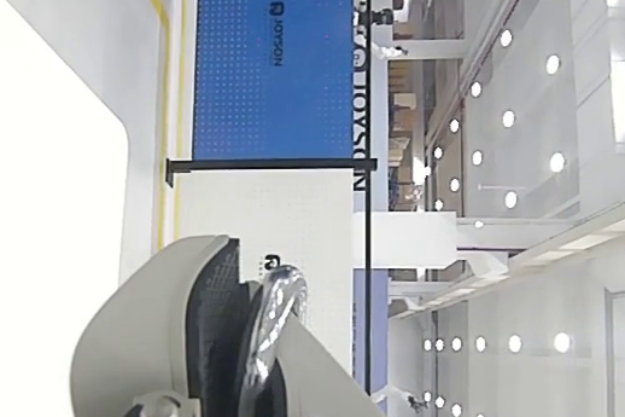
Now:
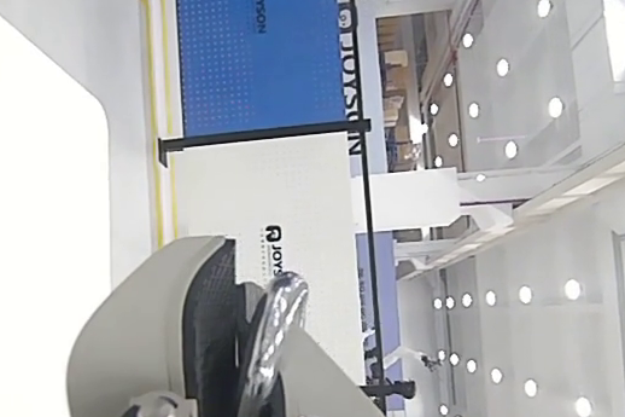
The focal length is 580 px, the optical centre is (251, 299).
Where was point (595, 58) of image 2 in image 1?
[599, 118]
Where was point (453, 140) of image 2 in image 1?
[454, 185]
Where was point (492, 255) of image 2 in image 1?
[485, 301]
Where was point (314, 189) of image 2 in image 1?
[316, 222]
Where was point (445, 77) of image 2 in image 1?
[452, 123]
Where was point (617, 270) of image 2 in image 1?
[607, 327]
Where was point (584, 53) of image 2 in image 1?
[589, 112]
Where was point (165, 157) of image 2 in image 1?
[172, 178]
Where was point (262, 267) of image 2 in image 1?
hidden
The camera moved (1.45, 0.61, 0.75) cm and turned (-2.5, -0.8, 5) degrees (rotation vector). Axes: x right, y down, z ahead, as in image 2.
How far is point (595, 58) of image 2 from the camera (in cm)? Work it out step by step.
Match in image 1: (599, 118)
Lens distortion: too large to triangulate
Depth ≈ 533.8 cm
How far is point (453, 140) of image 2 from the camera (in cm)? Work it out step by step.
Match in image 1: (454, 185)
Lens distortion: small
Without the rotation = (454, 185) rotated by (2.5, 0.8, -5) degrees = (453, 140)
Disparity in x = 453 - 453 = 0 px, too small to triangulate
Depth ≈ 752.5 cm
